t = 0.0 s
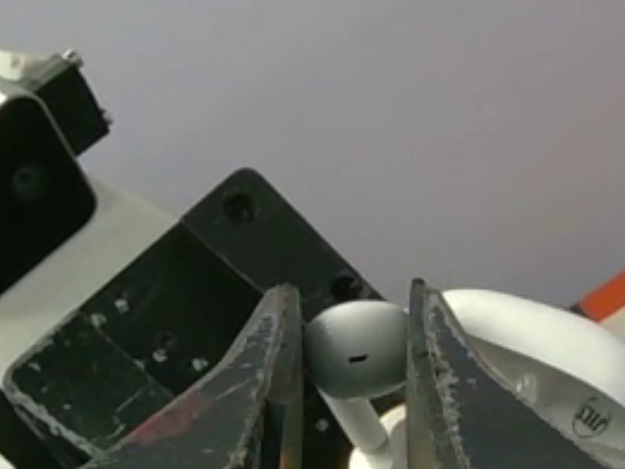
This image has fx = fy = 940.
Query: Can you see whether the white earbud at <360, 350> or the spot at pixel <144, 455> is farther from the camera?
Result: white earbud at <360, 350>
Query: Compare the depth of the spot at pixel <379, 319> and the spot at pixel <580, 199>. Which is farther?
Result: spot at pixel <580, 199>
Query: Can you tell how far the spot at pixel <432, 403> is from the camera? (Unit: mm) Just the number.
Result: 99
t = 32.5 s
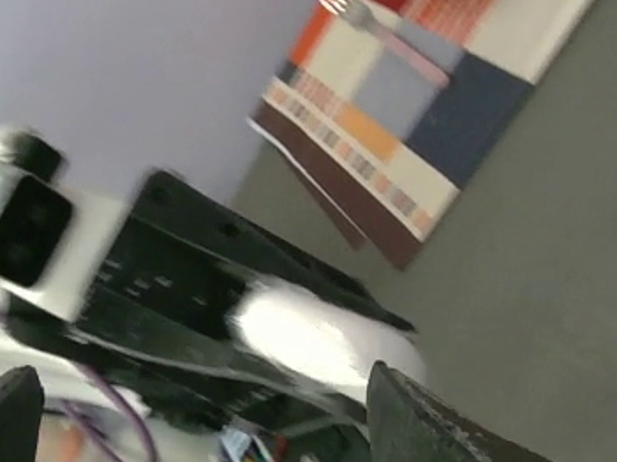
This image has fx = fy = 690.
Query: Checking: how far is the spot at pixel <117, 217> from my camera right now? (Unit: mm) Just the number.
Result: 287
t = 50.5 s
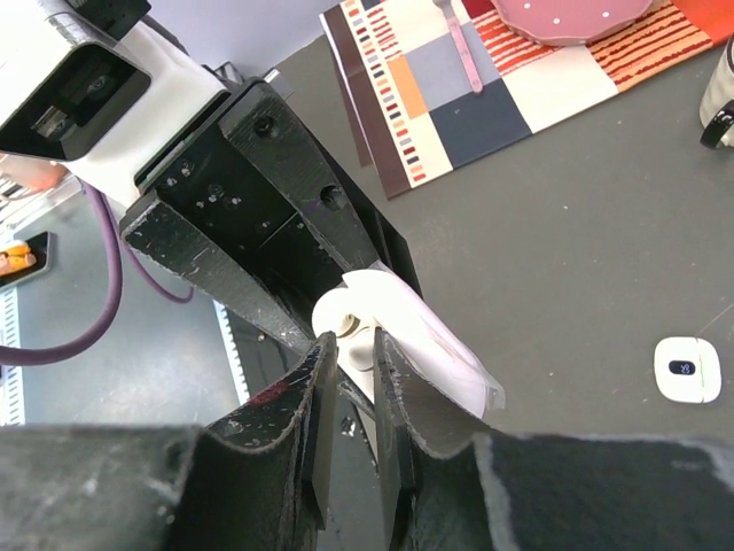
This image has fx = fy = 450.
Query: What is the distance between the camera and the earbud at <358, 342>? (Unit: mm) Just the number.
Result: 154
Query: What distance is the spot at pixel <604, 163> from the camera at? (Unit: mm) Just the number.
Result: 456
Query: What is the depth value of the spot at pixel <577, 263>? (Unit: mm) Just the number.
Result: 439
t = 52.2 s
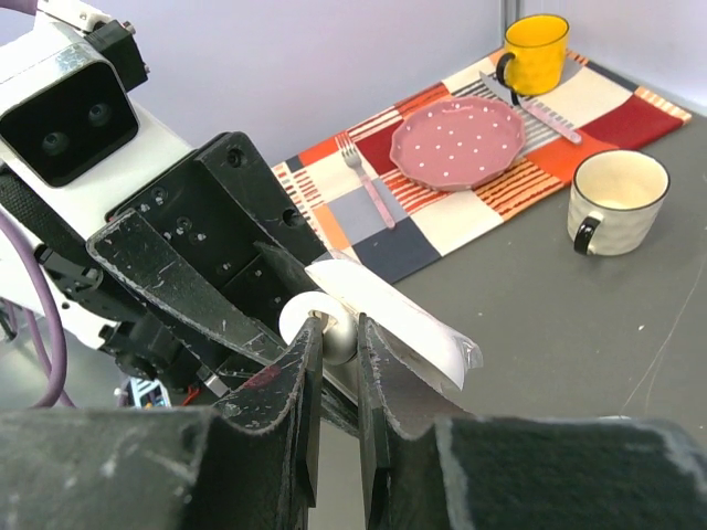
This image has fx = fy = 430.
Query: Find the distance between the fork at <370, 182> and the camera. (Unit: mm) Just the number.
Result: 661
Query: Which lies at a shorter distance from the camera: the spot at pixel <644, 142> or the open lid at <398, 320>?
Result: open lid at <398, 320>
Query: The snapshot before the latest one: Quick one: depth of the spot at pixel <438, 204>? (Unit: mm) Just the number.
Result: 507
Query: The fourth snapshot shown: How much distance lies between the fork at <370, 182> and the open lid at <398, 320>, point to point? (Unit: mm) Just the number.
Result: 540
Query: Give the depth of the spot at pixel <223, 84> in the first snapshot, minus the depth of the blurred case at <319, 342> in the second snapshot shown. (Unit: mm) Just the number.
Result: 462
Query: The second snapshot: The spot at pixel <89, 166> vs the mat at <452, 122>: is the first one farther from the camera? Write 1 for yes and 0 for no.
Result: 1
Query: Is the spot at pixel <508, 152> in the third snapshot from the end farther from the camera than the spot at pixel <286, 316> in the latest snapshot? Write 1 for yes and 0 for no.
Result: 1
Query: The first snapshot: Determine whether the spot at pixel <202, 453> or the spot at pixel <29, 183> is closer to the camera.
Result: spot at pixel <202, 453>
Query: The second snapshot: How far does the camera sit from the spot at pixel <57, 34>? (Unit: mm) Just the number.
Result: 701
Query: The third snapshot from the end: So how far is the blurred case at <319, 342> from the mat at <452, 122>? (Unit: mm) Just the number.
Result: 420
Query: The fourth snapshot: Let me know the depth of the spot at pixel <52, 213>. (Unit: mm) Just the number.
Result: 227
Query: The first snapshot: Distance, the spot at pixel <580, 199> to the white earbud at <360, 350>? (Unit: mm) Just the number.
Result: 619
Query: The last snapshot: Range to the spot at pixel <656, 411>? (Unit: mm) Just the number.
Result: 394
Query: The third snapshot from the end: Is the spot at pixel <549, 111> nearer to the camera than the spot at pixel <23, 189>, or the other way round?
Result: spot at pixel <23, 189>
